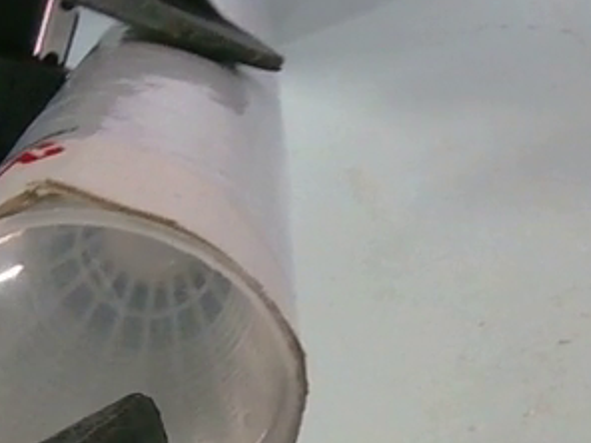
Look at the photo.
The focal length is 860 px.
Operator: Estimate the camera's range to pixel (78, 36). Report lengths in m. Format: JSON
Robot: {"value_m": 0.320}
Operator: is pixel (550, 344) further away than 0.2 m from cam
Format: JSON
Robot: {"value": true}
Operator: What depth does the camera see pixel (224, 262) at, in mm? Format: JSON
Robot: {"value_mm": 134}
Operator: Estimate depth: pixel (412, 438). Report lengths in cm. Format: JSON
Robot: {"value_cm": 41.3}
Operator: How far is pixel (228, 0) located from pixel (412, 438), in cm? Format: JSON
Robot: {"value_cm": 27.8}
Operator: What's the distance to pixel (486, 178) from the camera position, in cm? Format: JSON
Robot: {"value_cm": 45.2}
